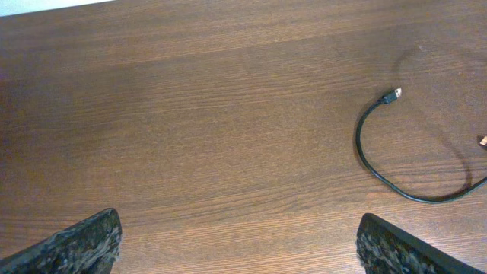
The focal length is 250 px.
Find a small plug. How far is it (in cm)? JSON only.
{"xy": [391, 96], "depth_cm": 37.3}
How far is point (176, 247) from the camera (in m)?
0.339
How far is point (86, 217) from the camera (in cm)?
35.8
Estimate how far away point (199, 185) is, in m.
0.362
